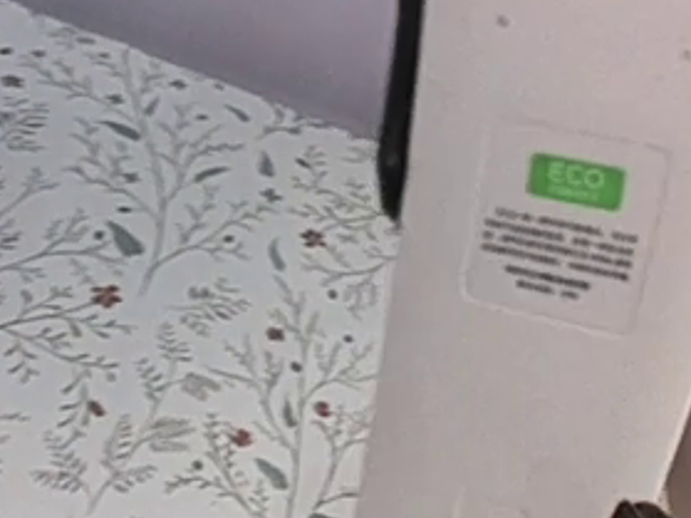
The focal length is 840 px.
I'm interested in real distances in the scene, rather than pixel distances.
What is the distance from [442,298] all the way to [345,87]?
62.2cm

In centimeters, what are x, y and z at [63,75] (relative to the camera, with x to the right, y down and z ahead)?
(-21.5, -13.7, 60.7)

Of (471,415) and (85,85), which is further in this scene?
(85,85)

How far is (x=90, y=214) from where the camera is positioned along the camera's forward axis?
1.710ft

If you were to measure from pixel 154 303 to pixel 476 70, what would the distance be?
0.40 metres

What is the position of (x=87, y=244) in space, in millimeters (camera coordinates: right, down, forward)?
(-157, -7, 502)

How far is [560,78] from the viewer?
119mm

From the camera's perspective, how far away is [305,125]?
0.69 meters

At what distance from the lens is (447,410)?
14.6 centimetres

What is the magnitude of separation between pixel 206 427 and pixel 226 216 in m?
0.17

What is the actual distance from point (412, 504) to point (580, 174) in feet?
0.24

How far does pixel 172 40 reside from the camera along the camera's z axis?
723 millimetres

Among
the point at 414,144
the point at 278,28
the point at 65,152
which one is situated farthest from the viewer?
the point at 278,28

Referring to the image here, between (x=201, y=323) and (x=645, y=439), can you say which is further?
(x=201, y=323)

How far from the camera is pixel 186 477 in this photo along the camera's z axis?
42.3cm

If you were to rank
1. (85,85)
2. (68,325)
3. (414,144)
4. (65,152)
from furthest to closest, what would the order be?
(85,85), (65,152), (68,325), (414,144)

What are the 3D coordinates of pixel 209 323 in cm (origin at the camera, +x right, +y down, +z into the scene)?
(-8.1, 3.9, 50.0)

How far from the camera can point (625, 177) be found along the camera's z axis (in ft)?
0.40

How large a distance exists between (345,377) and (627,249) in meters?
0.40

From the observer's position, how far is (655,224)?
12.1 cm

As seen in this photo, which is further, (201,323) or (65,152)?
(65,152)

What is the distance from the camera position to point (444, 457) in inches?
5.92
